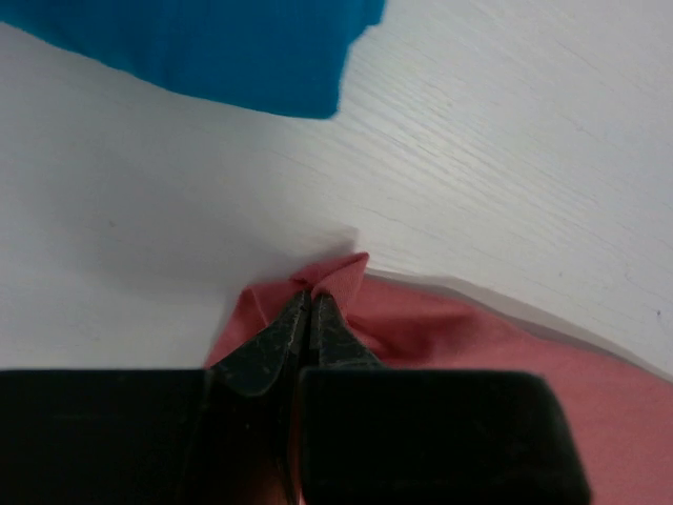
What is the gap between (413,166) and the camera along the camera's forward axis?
14.3 centimetres

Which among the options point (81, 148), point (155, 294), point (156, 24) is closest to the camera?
point (156, 24)

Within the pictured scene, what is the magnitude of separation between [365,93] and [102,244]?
10.0cm

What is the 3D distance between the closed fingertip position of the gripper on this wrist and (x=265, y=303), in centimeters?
1.8

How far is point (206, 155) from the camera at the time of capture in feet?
0.429

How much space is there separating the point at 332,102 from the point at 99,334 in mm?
119

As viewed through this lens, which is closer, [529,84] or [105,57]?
[105,57]

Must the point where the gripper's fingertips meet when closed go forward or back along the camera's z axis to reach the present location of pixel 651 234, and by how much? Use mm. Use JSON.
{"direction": "forward", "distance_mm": 21}

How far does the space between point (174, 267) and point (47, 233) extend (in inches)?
1.60

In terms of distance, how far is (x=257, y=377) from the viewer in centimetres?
7.5

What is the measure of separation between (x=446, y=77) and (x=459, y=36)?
1.2 centimetres

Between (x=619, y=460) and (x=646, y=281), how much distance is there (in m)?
0.108

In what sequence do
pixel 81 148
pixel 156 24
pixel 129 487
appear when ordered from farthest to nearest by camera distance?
pixel 81 148
pixel 156 24
pixel 129 487

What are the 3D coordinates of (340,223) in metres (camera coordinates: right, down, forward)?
(0.004, -0.012, 0.147)

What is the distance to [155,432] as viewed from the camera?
0.031 meters

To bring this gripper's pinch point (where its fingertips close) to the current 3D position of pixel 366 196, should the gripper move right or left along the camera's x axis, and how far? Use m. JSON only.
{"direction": "right", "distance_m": 0.019}

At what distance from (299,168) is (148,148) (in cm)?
4.7

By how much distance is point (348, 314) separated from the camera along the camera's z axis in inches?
6.16

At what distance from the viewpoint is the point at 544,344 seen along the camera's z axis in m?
0.179

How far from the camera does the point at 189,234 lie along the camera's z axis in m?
0.141

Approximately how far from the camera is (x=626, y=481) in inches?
9.04

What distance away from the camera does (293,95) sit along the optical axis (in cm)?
9.9

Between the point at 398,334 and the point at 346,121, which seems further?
the point at 398,334

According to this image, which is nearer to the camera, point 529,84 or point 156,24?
point 156,24

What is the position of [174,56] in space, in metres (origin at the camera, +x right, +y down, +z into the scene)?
(-0.035, -0.045, 0.093)

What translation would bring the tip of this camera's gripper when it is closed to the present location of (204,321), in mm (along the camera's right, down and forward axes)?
(-41, 8, 6)

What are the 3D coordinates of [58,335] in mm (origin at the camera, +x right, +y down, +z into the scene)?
(-98, 29, 148)
